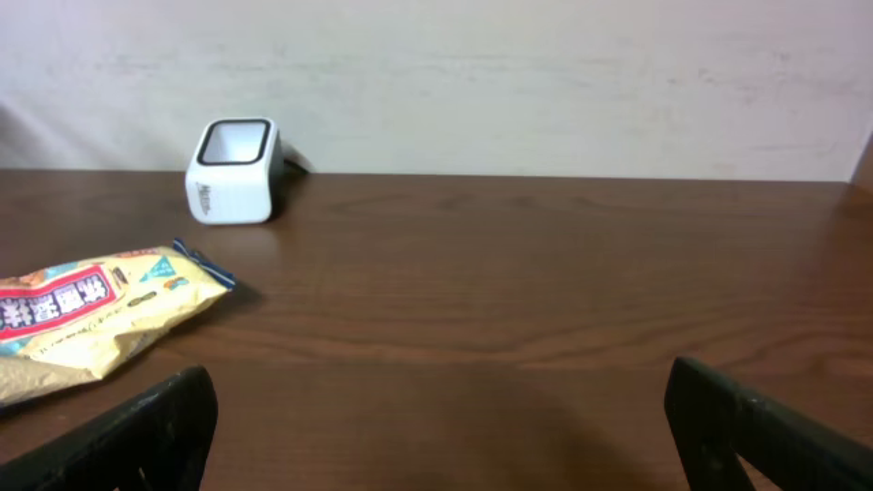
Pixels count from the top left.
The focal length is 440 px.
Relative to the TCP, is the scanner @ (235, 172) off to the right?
No

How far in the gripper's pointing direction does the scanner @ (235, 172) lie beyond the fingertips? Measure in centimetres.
36.6 cm.

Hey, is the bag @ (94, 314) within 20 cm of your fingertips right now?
No

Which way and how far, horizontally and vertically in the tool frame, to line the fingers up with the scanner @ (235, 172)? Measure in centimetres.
Left by 20.4 cm, then down by 4.9 cm.

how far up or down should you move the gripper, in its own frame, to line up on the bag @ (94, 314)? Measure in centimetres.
Down by 10.2 cm.

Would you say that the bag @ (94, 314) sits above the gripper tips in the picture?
Yes.

